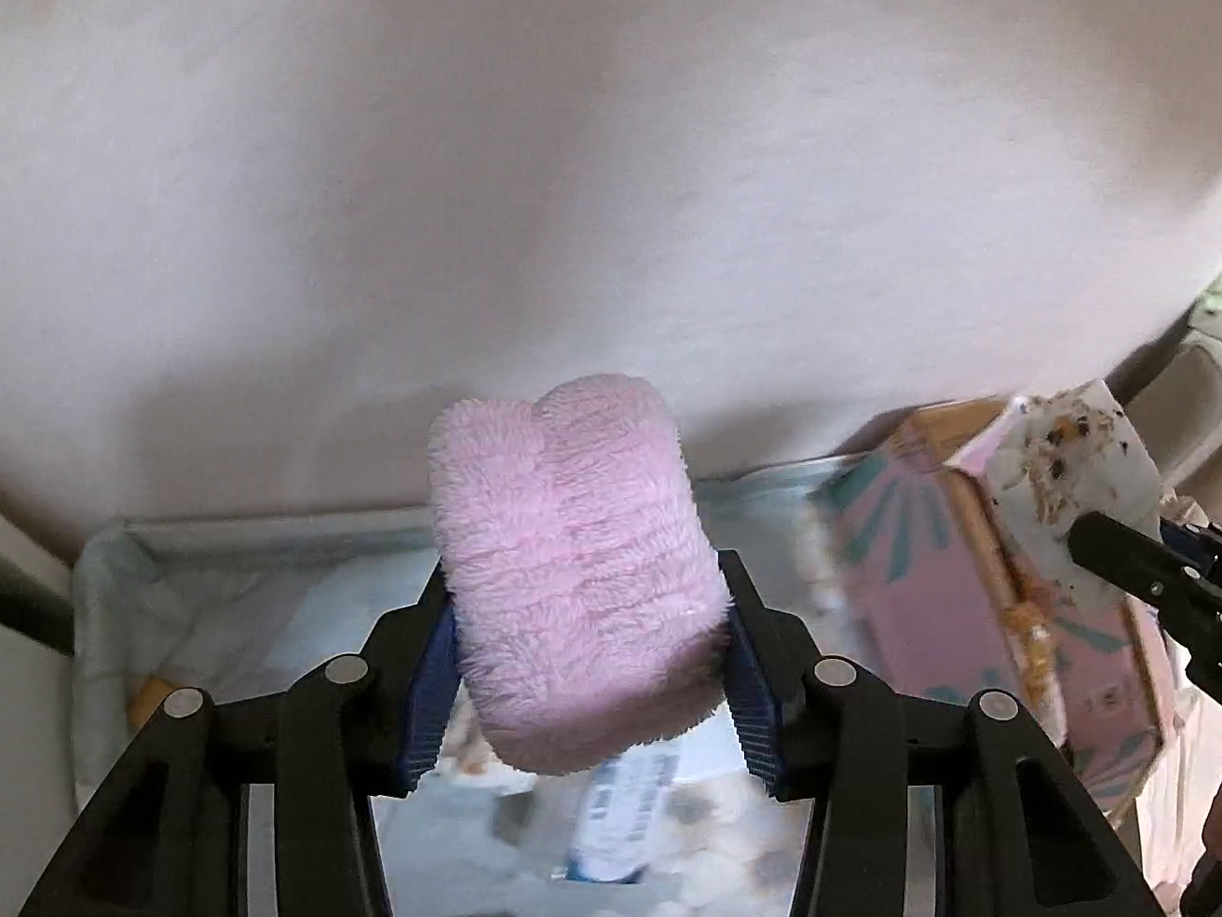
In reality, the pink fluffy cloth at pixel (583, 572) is 5.0cm wide.
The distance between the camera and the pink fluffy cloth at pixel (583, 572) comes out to 10.2cm.
